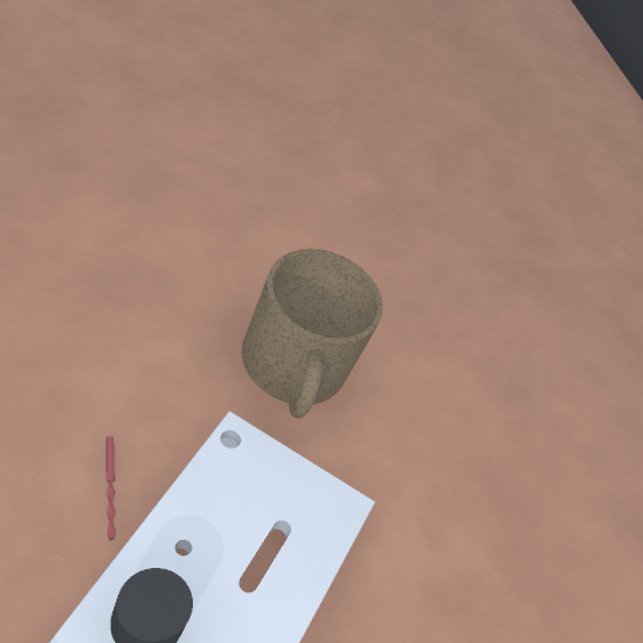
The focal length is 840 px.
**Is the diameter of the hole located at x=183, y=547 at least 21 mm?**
No

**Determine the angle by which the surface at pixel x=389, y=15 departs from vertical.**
90 deg

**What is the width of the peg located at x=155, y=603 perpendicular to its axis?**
38 mm

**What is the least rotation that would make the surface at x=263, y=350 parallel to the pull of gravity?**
0 deg

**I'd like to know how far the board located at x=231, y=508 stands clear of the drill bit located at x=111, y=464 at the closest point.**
8 mm

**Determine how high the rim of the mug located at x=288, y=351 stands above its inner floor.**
70 mm

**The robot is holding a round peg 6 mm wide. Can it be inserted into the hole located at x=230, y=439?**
Yes

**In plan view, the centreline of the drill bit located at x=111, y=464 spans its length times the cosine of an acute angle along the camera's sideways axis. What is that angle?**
80 deg

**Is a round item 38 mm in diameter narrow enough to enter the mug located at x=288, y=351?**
Yes

